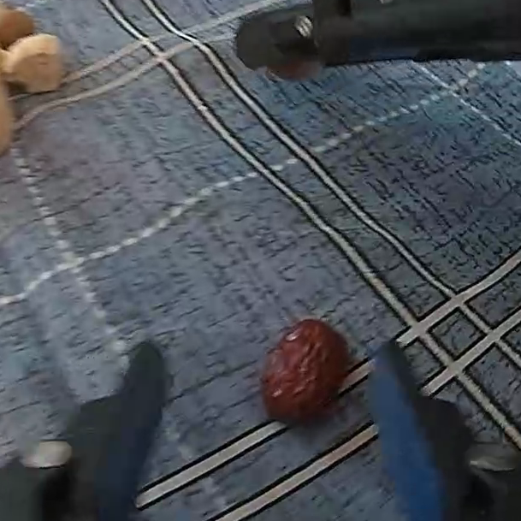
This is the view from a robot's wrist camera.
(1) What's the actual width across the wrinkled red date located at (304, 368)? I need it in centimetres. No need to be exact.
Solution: 2 cm
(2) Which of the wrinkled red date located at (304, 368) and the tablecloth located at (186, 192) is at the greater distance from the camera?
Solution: the tablecloth
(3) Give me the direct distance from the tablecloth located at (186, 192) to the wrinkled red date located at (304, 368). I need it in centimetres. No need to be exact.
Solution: 7 cm
